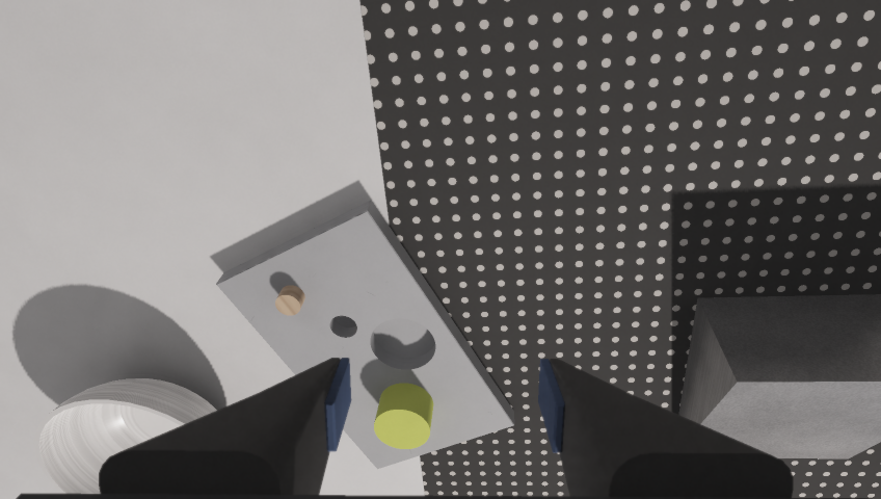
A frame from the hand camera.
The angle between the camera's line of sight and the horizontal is 58 degrees.
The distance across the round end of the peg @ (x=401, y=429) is 32 millimeters.
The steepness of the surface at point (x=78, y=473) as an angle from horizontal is 69 degrees.
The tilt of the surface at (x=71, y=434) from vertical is 27 degrees.
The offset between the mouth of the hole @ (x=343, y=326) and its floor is 9 millimeters.
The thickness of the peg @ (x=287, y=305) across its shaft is 13 millimeters.
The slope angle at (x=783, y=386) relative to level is 25 degrees.
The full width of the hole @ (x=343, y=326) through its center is 15 millimeters.
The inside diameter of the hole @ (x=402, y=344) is 37 millimeters.
